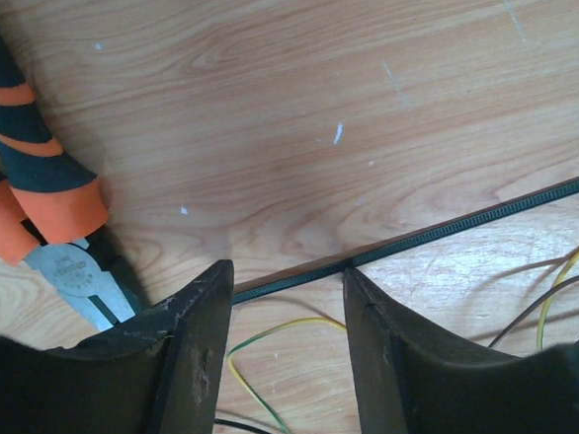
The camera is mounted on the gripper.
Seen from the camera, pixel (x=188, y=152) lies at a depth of 136 mm.
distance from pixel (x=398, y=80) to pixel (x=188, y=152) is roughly 74 mm
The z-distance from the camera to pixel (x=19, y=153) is 121 mm.
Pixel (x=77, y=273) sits 145 mm from the camera.
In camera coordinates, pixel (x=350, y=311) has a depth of 124 mm.
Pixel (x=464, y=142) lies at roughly 125 mm from the camera.
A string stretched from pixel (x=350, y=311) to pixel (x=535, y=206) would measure 73 mm.
